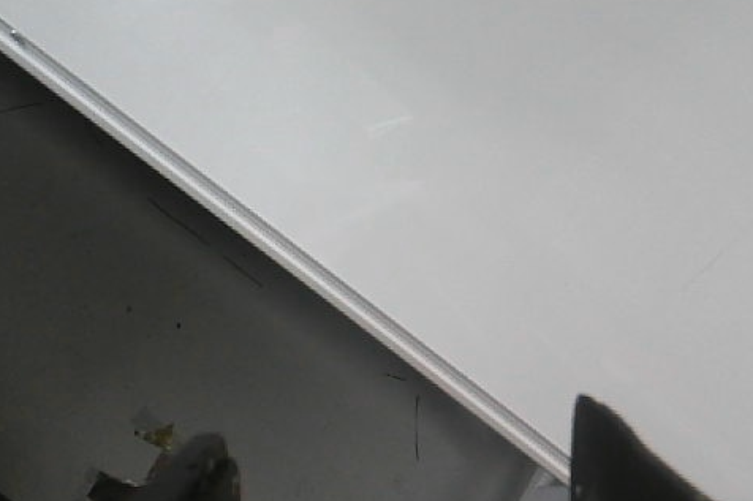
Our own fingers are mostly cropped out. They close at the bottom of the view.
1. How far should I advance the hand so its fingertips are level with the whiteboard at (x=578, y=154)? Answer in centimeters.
25.7
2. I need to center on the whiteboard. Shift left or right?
right
